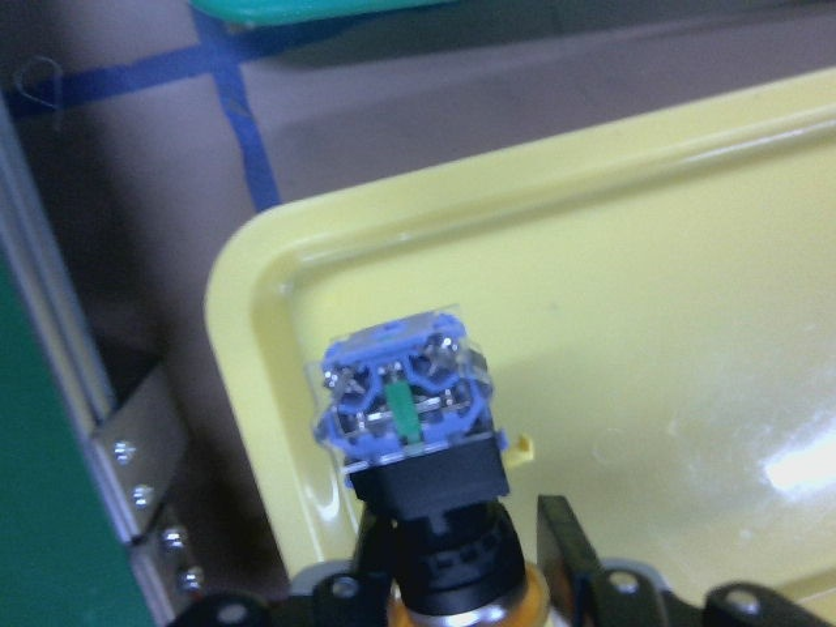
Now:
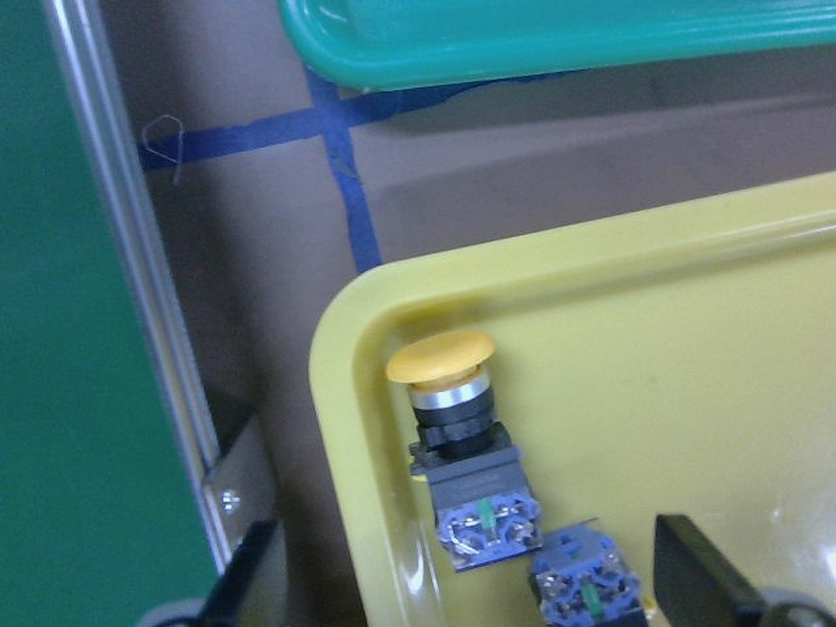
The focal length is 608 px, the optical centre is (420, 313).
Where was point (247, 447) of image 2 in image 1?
[149, 397]
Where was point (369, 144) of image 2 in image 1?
[261, 81]
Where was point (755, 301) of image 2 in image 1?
[655, 229]
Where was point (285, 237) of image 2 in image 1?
[178, 181]
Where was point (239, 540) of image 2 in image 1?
[137, 487]
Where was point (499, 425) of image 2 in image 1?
hidden
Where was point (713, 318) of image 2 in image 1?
[615, 248]
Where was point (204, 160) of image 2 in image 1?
[86, 103]
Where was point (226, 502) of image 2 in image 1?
[119, 452]
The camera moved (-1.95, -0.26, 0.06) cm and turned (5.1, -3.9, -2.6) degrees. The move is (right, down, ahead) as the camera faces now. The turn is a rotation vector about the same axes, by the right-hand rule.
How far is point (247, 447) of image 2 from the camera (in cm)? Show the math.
Match in image 1: (149, 397)
Lens distortion: small
With the camera's turn undone = (149, 397) rotated by (-5.1, 3.9, 2.6) degrees = (189, 438)
Parallax in x = 189 - 247 = -58 px
Pixels from centre = 189 - 420 = -231 px
Depth = (focal length * move right - pixels from centre * move ahead) / parallax = (608 * (-1.95) - (-231) * 0.06) / (-58) = (-1185.6 - (-13.86)) / (-58) = -1171.74 / (-58) = 20.2 cm
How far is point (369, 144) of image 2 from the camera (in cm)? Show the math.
Match in image 1: (261, 81)
Lens distortion: small
With the camera's turn undone = (261, 81) rotated by (-5.1, 3.9, 2.6) degrees = (317, 138)
Parallax in x = 317 - 369 = -52 px
Pixels from centre = 317 - 420 = -103 px
Depth = (focal length * move right - pixels from centre * move ahead) / parallax = (608 * (-1.95) - (-103) * 0.06) / (-52) = (-1185.6 - (-6.18)) / (-52) = -1179.42 / (-52) = 22.7 cm
